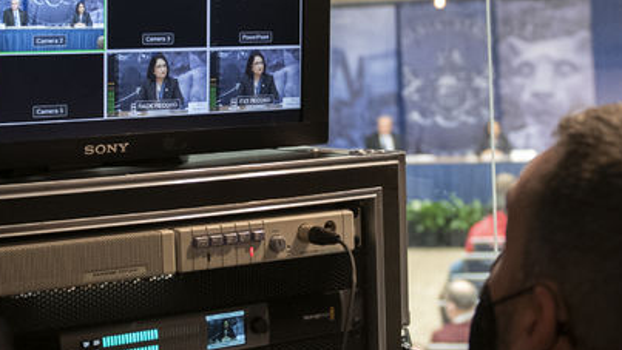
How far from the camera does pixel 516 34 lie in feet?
13.1

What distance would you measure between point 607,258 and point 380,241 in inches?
46.3

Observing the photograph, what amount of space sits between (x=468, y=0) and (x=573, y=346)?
285cm

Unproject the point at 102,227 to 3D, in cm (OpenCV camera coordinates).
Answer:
(-37, 9, 199)

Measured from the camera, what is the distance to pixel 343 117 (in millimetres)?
4091

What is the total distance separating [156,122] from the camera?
216 cm

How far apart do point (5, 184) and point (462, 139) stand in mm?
2407

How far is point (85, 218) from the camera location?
195 cm

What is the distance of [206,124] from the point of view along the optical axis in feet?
7.31

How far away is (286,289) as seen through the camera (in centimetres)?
223

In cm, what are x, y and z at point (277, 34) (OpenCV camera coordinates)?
(-7, -28, 229)

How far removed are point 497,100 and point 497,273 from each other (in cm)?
268

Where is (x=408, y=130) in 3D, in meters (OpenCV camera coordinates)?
(0.35, -0.16, 4.09)

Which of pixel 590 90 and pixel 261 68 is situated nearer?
pixel 261 68

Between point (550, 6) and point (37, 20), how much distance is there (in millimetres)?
2393

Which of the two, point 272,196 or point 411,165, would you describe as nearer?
point 272,196

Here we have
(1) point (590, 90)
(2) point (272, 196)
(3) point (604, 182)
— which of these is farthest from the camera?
(1) point (590, 90)

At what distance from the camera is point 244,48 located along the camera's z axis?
7.38 feet

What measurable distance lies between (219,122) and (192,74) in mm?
118

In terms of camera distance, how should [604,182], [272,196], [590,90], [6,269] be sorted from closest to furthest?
[604,182], [6,269], [272,196], [590,90]

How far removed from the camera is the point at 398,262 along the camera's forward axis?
7.70 feet

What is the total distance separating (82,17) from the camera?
2.03 metres
